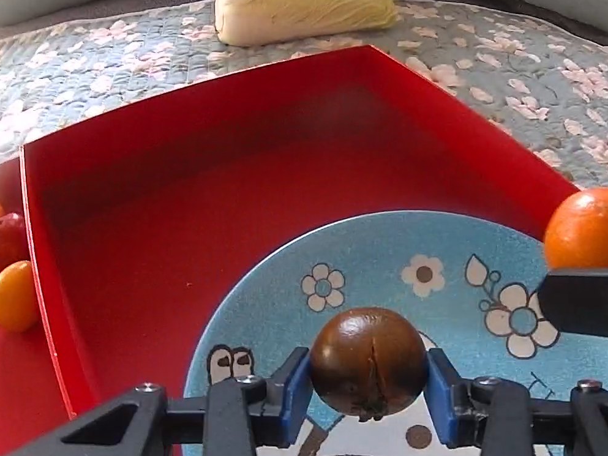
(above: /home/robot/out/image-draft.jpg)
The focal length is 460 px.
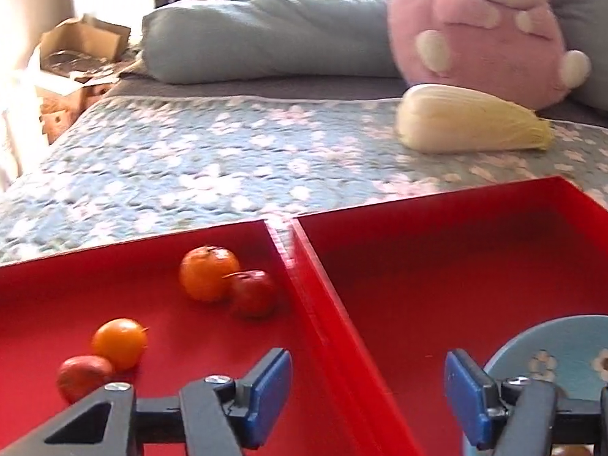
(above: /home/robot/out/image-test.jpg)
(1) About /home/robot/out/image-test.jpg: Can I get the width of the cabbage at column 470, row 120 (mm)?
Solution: 75
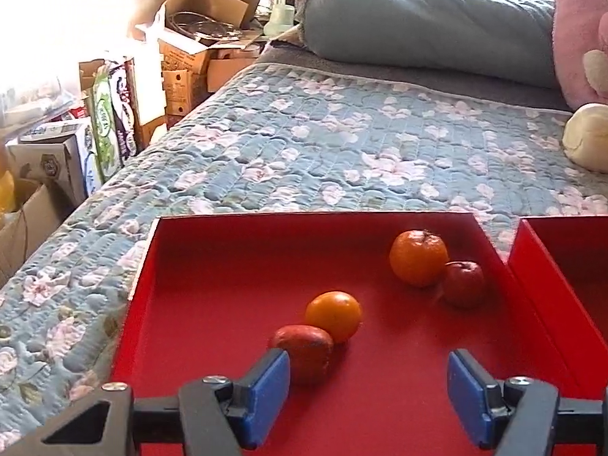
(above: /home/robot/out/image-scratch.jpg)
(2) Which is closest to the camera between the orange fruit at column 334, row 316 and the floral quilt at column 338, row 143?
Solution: orange fruit
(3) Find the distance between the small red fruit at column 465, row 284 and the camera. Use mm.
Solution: 298
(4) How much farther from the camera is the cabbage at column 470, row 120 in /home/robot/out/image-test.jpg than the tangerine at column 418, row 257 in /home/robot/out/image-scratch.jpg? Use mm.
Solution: 207
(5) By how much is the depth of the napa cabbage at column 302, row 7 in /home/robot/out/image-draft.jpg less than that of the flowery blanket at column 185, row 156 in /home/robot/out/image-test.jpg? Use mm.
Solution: 68
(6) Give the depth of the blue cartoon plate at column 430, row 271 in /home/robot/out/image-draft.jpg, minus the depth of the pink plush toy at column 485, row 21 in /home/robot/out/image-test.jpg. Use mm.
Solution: -375
